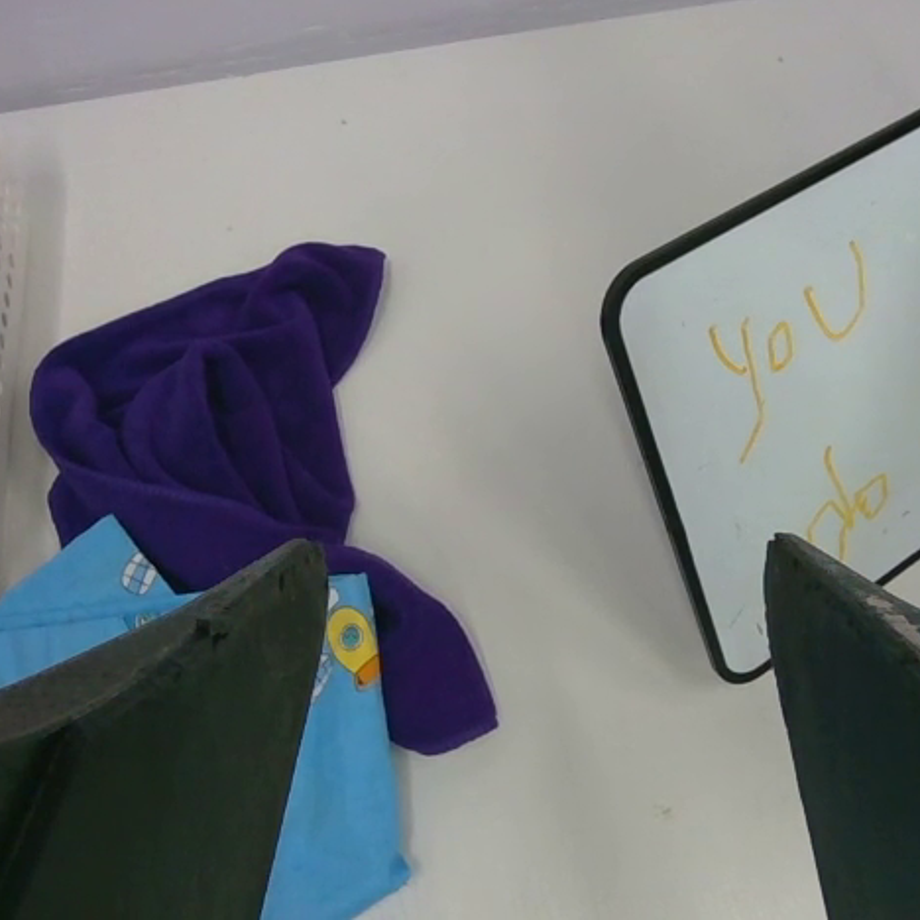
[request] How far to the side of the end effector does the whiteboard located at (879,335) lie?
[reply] 13.9 centimeters right
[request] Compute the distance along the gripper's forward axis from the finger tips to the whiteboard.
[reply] roughly 18.1 centimeters
